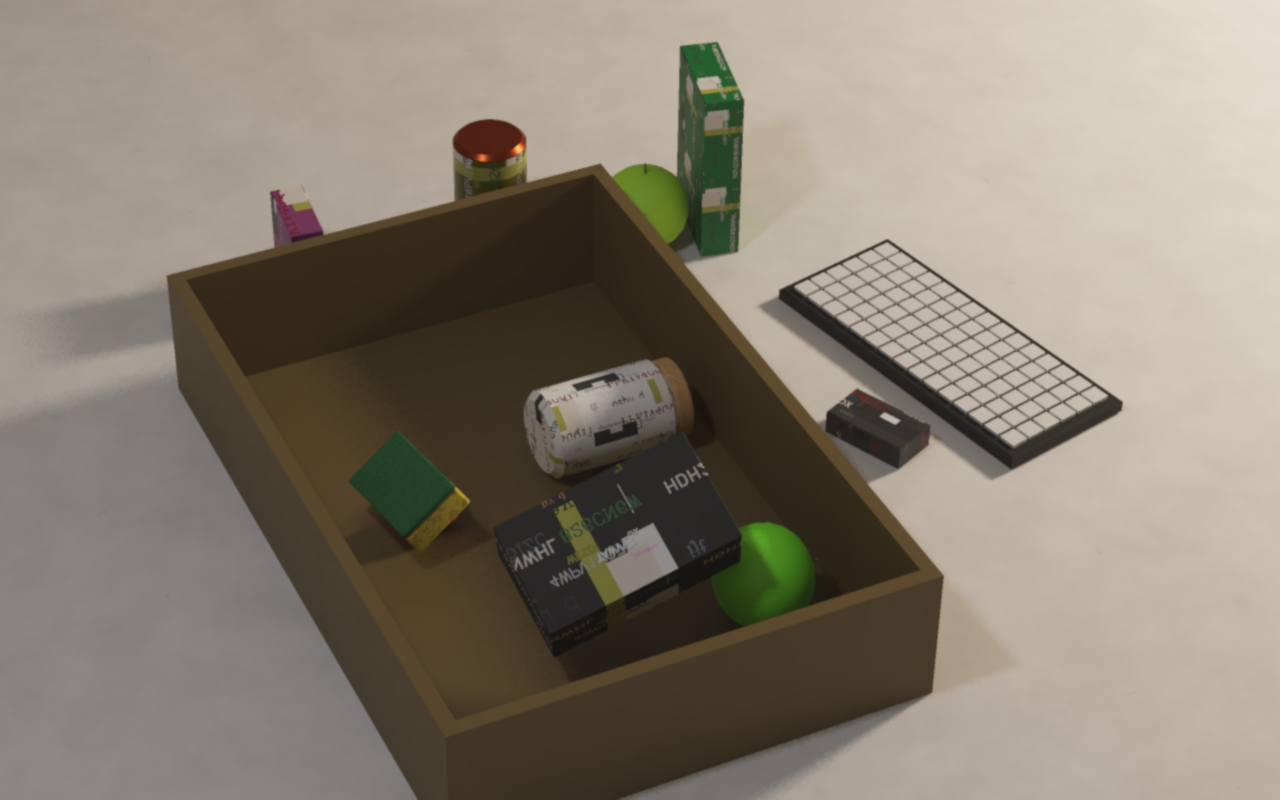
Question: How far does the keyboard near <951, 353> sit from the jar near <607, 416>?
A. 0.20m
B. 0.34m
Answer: B. 0.34m

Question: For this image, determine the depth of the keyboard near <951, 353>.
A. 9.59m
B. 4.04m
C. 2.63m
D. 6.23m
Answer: C. 2.63m

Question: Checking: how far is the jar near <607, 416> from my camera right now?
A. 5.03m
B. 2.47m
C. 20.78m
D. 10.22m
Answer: B. 2.47m

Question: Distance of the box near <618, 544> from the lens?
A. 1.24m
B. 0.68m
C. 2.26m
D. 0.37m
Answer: C. 2.26m

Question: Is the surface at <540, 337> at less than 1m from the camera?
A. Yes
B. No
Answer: B. No

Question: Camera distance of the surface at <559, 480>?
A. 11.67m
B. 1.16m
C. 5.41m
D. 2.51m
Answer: D. 2.51m

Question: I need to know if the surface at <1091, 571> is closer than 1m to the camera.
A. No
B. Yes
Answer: A. No

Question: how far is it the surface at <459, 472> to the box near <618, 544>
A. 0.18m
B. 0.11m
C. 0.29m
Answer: C. 0.29m

